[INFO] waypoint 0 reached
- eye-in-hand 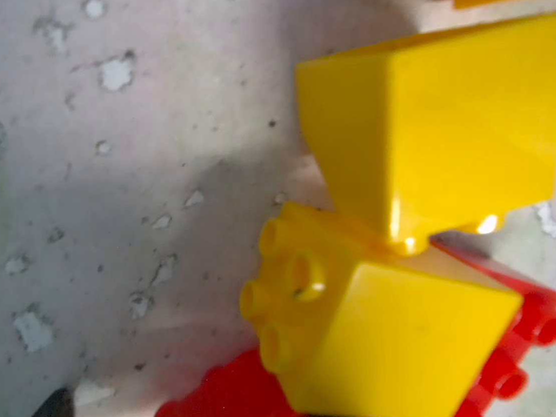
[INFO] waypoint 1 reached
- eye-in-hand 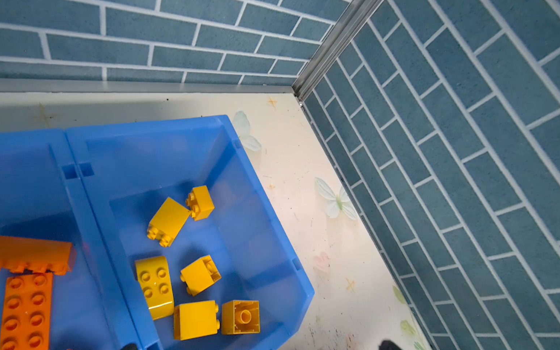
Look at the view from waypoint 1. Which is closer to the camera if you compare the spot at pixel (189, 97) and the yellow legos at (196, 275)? the yellow legos at (196, 275)
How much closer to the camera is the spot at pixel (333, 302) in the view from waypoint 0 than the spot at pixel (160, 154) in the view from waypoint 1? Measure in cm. 18.4 centimeters
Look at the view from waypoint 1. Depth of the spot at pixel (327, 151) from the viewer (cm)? approximately 63.1 centimeters
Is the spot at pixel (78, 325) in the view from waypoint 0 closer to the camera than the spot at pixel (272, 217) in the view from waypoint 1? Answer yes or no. yes
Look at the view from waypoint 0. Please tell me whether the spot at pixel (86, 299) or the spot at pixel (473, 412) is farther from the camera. the spot at pixel (473, 412)
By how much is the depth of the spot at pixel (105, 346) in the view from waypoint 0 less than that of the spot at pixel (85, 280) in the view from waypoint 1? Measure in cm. 13.6 centimeters
